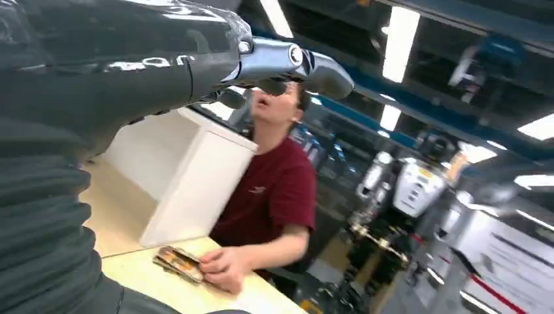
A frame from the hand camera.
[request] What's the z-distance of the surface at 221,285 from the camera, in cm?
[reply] 49 centimetres from the camera.
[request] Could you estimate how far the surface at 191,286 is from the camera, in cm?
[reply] Depth: 45 centimetres.
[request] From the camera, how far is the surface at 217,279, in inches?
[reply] 19 inches, roughly.
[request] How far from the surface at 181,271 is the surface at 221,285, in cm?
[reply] roughly 7 centimetres
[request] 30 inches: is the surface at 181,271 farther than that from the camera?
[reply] No
